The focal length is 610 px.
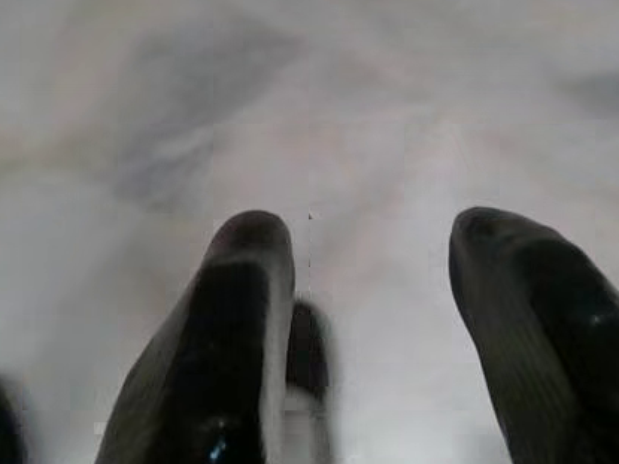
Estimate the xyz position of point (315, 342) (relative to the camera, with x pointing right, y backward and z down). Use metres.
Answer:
(0.007, -0.655, 0.118)

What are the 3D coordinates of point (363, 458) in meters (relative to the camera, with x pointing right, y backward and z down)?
(0.056, -0.642, 0.235)

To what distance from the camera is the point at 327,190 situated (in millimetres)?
675

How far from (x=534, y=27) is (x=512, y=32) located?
0.098 ft

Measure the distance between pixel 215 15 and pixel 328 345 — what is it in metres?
0.425

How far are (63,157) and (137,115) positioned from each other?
0.106m

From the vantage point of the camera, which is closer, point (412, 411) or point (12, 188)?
point (412, 411)

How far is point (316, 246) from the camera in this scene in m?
0.667

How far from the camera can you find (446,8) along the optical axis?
2.385 ft

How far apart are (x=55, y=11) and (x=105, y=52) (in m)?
0.093

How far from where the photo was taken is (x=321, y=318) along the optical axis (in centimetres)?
66.4

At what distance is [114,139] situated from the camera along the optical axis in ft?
2.396

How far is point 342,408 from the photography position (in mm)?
651

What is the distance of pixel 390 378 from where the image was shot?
2.133ft

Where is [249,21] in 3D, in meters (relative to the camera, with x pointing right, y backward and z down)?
(-0.074, -0.733, -0.262)

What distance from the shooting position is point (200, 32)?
738 mm

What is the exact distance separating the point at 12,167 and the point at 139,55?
0.690 feet

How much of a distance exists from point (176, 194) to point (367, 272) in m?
0.239

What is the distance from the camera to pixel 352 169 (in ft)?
2.227

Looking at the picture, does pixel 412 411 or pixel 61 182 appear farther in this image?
pixel 61 182
